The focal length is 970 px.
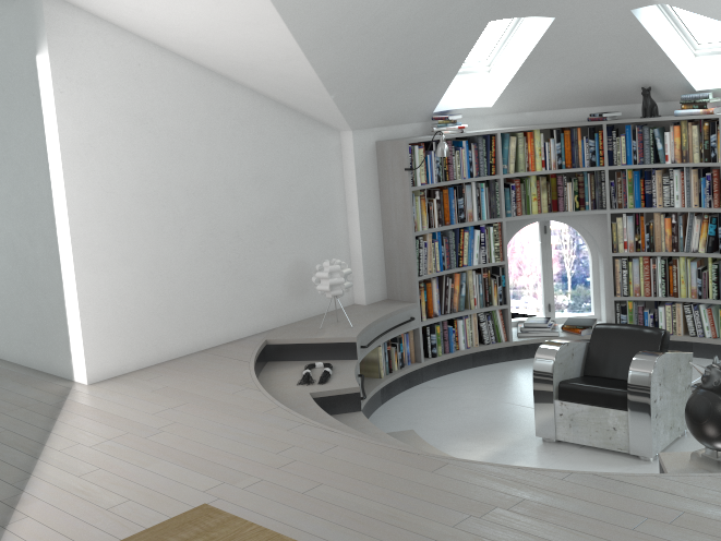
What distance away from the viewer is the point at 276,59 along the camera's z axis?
254 inches

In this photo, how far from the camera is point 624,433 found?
6.40 meters

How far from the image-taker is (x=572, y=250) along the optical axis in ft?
84.4

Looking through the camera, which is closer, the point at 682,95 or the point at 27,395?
the point at 27,395

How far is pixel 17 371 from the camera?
691cm

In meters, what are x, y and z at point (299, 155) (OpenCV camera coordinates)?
(-0.49, -0.92, 7.70)

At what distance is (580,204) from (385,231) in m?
1.77

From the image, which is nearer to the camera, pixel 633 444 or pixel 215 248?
pixel 633 444

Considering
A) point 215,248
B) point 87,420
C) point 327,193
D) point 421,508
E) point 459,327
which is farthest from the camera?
point 459,327

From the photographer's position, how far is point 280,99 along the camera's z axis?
24.4 ft

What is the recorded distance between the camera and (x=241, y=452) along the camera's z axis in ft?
16.5

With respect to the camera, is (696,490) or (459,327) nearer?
(696,490)

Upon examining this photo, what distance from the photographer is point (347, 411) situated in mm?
6591

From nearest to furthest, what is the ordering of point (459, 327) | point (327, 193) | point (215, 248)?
point (215, 248), point (327, 193), point (459, 327)

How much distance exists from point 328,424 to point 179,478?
132 centimetres

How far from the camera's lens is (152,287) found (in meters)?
6.77

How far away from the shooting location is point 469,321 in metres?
8.58

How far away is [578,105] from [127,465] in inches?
214

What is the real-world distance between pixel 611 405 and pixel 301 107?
3.19 meters

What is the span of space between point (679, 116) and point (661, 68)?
0.44 meters

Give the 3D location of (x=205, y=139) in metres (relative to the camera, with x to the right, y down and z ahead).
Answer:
(-1.14, -0.96, 7.01)

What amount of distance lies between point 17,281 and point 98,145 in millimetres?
1284

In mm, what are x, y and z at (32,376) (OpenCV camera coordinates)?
(-2313, 750, 6743)
